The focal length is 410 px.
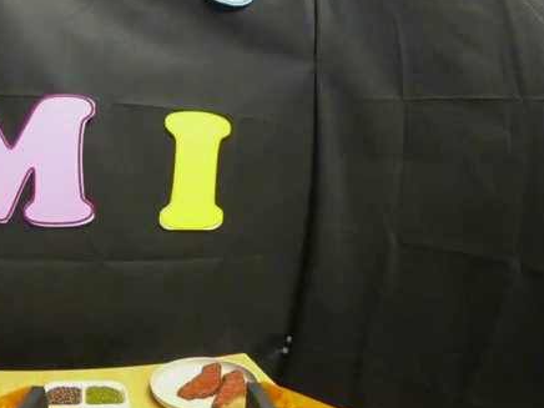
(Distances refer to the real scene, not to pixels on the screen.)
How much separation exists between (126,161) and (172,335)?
487 mm

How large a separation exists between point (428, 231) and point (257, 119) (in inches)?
21.39

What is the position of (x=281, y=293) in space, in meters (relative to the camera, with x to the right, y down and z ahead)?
(0.035, 0.283, 1.114)

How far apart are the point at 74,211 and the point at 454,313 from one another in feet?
3.014

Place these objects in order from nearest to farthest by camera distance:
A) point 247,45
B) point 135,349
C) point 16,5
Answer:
point 16,5, point 135,349, point 247,45

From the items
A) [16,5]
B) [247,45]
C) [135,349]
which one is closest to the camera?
[16,5]

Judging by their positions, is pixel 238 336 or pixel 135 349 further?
pixel 238 336

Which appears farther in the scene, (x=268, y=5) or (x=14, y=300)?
(x=268, y=5)

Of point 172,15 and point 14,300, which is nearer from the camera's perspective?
point 14,300

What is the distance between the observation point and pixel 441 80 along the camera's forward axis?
36.98 inches

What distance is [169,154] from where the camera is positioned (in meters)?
0.889

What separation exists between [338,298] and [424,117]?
58.2 cm

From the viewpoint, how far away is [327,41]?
45.22 inches

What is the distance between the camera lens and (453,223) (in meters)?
0.909

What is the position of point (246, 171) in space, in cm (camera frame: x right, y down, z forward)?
(-6.3, -9.3, 102.1)

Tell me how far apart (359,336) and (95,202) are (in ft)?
2.540

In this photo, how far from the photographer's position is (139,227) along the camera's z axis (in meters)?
0.851

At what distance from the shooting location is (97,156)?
0.786m

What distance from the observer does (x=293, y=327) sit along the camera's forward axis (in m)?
1.147

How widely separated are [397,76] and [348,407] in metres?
1.015

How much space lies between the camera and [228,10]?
0.993 metres

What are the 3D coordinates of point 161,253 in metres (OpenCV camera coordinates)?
(-0.249, 0.130, 0.886)

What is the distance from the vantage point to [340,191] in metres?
1.109
